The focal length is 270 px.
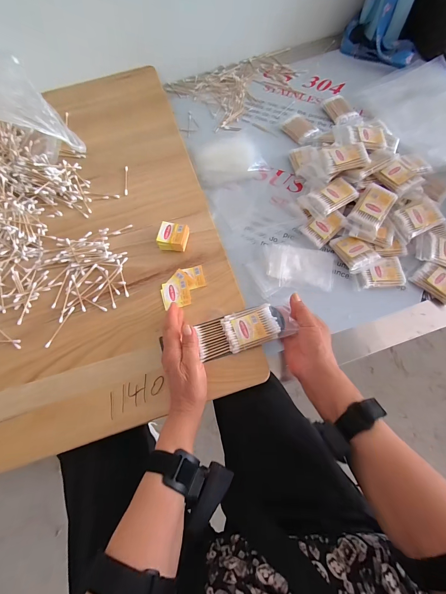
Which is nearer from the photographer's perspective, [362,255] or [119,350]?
[119,350]

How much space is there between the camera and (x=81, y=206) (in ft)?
1.687

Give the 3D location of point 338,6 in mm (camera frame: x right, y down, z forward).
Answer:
(283, -709, 668)

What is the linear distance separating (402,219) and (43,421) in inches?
26.32

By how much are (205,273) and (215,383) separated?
179mm

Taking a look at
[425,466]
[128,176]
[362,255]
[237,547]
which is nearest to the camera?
[425,466]

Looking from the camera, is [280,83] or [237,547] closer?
[237,547]

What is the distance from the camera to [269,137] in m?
0.609

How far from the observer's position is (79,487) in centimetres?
37.3

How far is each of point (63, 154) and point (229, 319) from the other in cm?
48.2

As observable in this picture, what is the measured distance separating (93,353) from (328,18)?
0.947 m

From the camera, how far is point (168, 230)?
462 millimetres

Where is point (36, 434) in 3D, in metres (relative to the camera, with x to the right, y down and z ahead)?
(-0.269, 0.198, 0.395)

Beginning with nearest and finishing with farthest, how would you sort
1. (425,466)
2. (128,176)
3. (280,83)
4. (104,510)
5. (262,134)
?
1. (425,466)
2. (104,510)
3. (128,176)
4. (262,134)
5. (280,83)

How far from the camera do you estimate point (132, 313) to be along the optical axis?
1.448ft

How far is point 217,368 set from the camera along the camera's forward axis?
403 mm

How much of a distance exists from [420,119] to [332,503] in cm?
73.9

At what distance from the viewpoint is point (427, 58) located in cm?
66.4

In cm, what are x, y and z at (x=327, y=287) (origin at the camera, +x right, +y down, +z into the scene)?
(19.0, -1.7, 50.0)

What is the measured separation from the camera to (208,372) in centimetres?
40.2

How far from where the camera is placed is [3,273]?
0.466m

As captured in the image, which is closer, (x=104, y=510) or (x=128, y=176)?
(x=104, y=510)

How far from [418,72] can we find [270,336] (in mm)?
728
